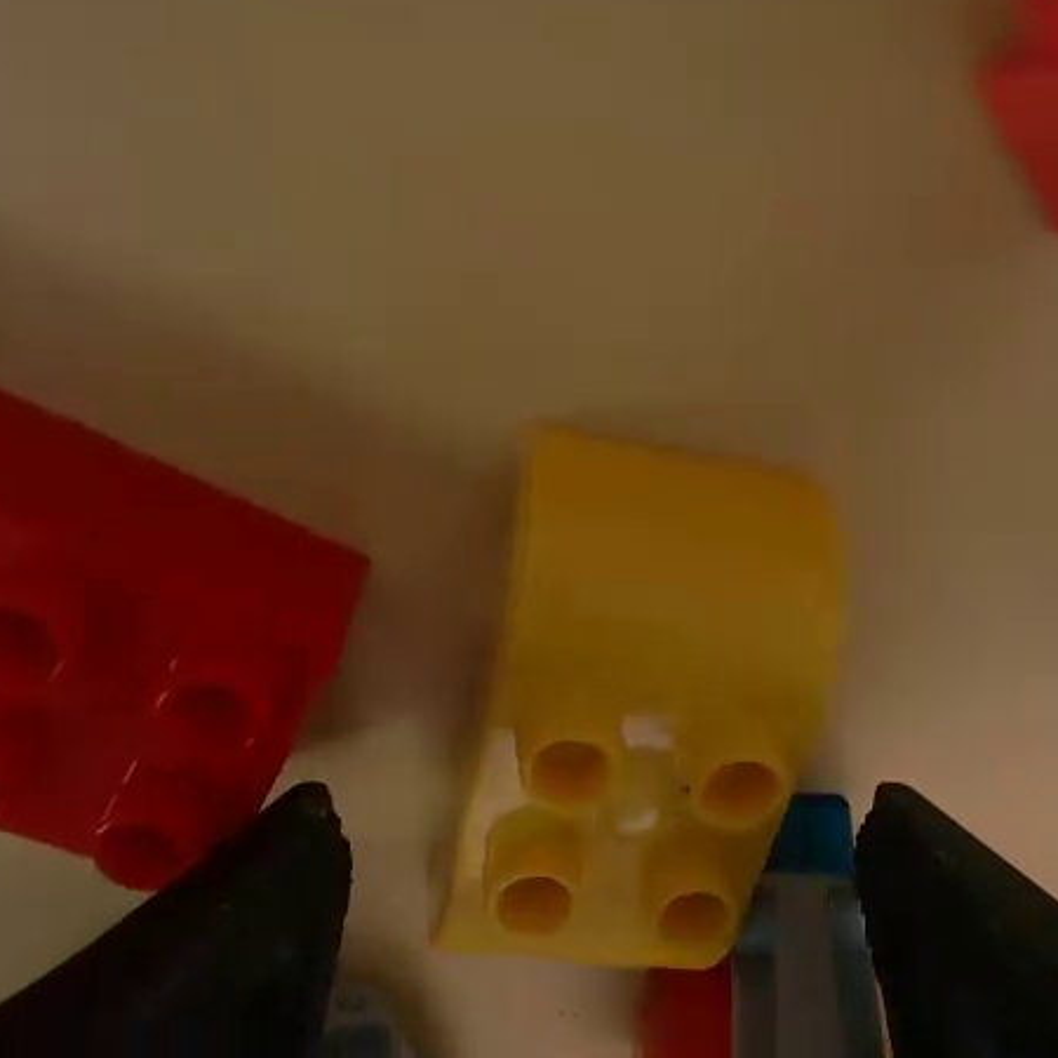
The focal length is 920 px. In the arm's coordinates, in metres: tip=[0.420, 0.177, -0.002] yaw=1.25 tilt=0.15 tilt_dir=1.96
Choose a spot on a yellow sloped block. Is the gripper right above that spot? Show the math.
Yellow sloped block: pixel (680, 600)
Going straight down, the gripper lands at: (598, 835)
Offset right in the image ~ 0.008 m
Offset up in the image ~ 0.028 m
Image right, in the arm's axes = (cos(yaw), sin(yaw)) = (cos(1.25), sin(1.25)) = (0.315, 0.949)
Image up, in the arm's axes = (-sin(yaw), cos(yaw)) = (-0.949, 0.315)
Move = offset right * image right + offset up * image up = 0.008 * (0.315, 0.949) + 0.028 * (-0.949, 0.315) = (-0.024, 0.016) m
New position = tip + move = (0.420, 0.177) + (-0.024, 0.016) = (0.396, 0.193) m
Distance to move = sqrt((-0.024)**2 + 0.016**2) = 0.029 m
Lined up (within 0.02 m)? 0.029 >= 0.02, so no
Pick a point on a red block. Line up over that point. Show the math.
Red block: pixel (55, 633)
Going straight down, the gripper lands at: (598, 835)
Offset right in the image ~ -0.046 m
Offset up in the image ~ 0.030 m
Image right, in the arm's axes = (cos(yaw), sin(yaw)) = (cos(1.25), sin(1.25)) = (0.315, 0.949)
Image up, in the arm's axes = (-sin(yaw), cos(yaw)) = (-0.949, 0.315)
Move = offset right * image right + offset up * image up = -0.046 * (0.315, 0.949) + 0.030 * (-0.949, 0.315) = (-0.043, -0.034) m
New position = tip + move = (0.420, 0.177) + (-0.043, -0.034) = (0.377, 0.143) m
Distance to move = sqrt((-0.043)**2 + (-0.034)**2) = 0.055 m
Lined up before moving (within 0.02 m)? 0.055 >= 0.02, so no
